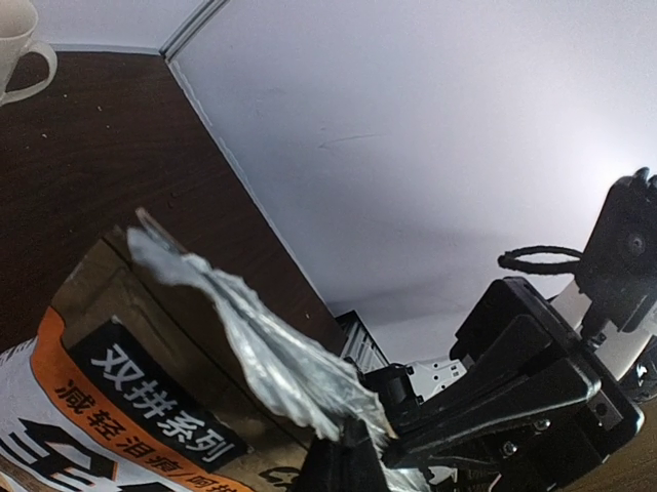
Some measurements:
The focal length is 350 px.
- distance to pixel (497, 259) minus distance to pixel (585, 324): 48.7 centimetres
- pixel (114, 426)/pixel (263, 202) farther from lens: pixel (263, 202)
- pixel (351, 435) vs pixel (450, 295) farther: pixel (450, 295)
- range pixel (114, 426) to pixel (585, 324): 19.9 centimetres
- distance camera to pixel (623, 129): 45.0 centimetres
